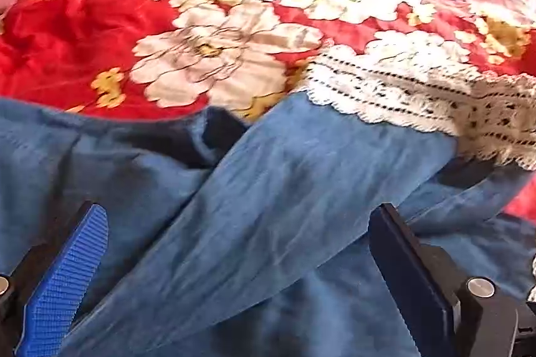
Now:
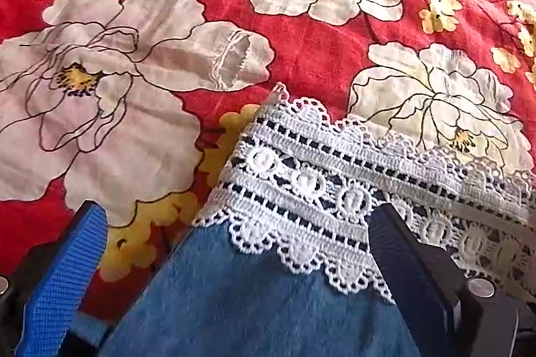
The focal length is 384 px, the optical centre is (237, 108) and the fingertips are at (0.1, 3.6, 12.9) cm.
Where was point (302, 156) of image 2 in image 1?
[341, 69]
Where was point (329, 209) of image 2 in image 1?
[357, 89]
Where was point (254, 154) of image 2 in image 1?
[317, 68]
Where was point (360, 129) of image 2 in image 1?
[371, 59]
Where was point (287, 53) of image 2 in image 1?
[329, 34]
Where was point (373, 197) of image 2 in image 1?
[380, 87]
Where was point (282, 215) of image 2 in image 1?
[334, 91]
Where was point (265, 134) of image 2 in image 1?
[322, 60]
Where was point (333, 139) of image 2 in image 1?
[356, 62]
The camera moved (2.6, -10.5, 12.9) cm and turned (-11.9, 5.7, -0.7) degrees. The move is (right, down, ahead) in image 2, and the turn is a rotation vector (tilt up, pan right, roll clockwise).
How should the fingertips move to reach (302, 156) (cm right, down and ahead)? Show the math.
Match in image 1: (341, 69)
Lens distortion: small
With the camera's turn undone = (341, 69) rotated by (11.9, -5.7, 0.7) degrees = (305, -12)
Parallax in y = -12 − 156 = -168 px
Pixels from centre = -12 − 108 = -120 px
Depth = (focal length × move down − pixels from centre × move ahead) / parallax = (384 × (-10.5) − (-120) × 12.9) / (-168) = (-4032 − (-1548)) / (-168) = -2484 / (-168) = 14.8 cm
Right of the camera = (x − centre x) × depth / focal length = (302 − 237) × 14.8 / 384 = 2.5 cm
Down from the camera = (y − centre y) × depth / focal length = (156 − 108) × 14.8 / 384 = 1.9 cm
Offset = (right, down, depth) − fingertips = (2.5, 1.9, 14.8) − (0.1, 3.6, 12.9) = (2.4, -1.7, 1.9) cm
Between the fingers? no
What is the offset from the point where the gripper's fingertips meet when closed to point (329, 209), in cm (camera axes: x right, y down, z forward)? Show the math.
Match in image 1: (357, 89)
Lens distortion: small
With the camera's turn undone = (357, 89) rotated by (11.9, -5.7, 0.7) degrees = (320, 10)
Parallax in y = 10 − 209 = -199 px
Pixels from centre = 10 − 108 = -98 px
Depth = (focal length × move down − pixels from centre × move ahead) / parallax = (384 × (-10.5) − (-98) × 12.9) / (-199) = (-4032 − (-1264.2)) / (-199) = -2767.8 / (-199) = 13.9 cm
Right of the camera ≈ 3.5 cm
Down from the camera ≈ 3.8 cm
Offset = (right, down, depth) − fingertips = (3.5, 3.8, 13.9) − (0.1, 3.6, 12.9) = (3.4, 0.2, 1.0) cm
Between the fingers? maybe
